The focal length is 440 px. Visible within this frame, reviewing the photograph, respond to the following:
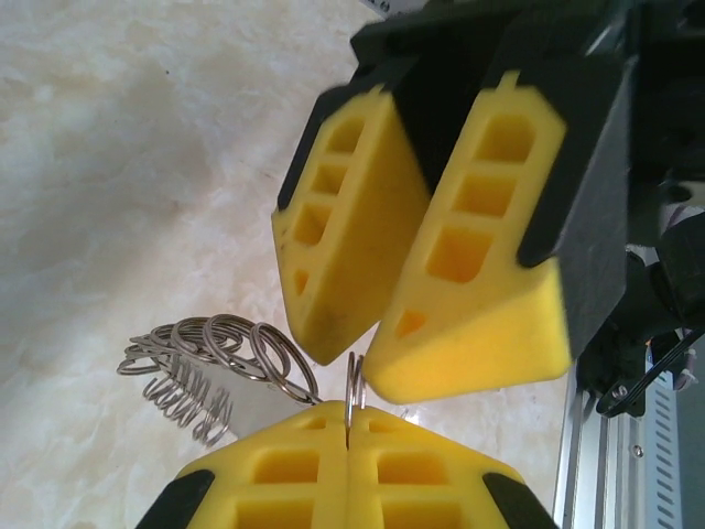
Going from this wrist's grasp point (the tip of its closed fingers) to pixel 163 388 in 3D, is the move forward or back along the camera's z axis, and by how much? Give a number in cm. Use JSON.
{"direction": "forward", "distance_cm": 16.7}

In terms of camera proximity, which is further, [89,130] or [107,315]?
[89,130]

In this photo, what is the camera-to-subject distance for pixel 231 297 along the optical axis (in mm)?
305

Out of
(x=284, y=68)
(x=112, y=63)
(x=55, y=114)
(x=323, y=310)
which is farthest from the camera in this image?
(x=284, y=68)

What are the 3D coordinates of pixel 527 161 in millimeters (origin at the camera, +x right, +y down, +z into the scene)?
(31, -18, 75)

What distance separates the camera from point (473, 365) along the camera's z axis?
0.079 meters

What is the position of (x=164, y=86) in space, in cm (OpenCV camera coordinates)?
(-15.2, -15.3, 36.2)

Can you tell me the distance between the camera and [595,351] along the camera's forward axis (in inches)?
15.82

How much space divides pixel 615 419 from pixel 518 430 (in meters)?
0.114

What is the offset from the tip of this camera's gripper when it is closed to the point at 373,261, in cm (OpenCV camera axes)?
(0.6, -3.6, 1.5)

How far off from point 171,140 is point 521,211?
331mm

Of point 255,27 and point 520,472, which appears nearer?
point 520,472

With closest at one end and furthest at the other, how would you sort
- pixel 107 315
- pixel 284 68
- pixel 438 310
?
1. pixel 438 310
2. pixel 107 315
3. pixel 284 68

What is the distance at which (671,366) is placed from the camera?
0.448 m

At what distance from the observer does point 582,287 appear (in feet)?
0.257

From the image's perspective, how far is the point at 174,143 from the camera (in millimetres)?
342

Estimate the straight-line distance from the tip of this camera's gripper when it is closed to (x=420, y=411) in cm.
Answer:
24.4

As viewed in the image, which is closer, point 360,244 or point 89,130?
point 360,244

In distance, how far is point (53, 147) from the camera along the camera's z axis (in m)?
0.304

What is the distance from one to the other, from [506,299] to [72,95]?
0.374 m

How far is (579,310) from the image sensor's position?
81 millimetres

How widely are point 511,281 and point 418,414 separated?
0.894 feet

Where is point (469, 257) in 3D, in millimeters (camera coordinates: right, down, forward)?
(23, -2, 80)

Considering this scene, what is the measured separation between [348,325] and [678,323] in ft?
1.298

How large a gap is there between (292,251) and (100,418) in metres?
0.210

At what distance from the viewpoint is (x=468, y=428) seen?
1.083ft

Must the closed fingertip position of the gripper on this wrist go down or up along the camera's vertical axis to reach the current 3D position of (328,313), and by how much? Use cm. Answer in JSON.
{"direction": "up", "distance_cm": 2.4}
